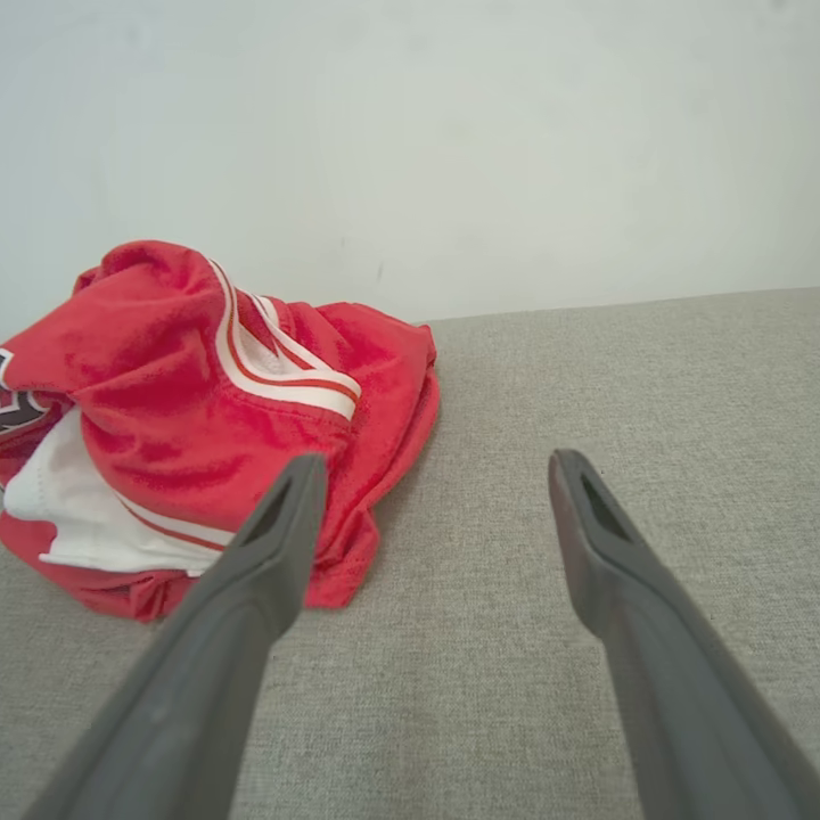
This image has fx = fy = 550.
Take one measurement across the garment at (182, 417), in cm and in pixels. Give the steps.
True span: about 14.2 cm
Edges: (118, 614), (228, 279)
Apparent span = sqrt((228 - 118)^2 + (614 - 279)^2) = 353 px
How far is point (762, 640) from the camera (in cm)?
18.5
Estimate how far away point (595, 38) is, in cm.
48.5
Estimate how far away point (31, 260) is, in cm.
61.8
